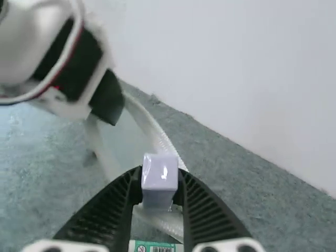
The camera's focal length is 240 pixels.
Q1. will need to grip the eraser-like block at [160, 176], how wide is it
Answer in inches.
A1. 0.7

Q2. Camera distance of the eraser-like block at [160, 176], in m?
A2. 0.114

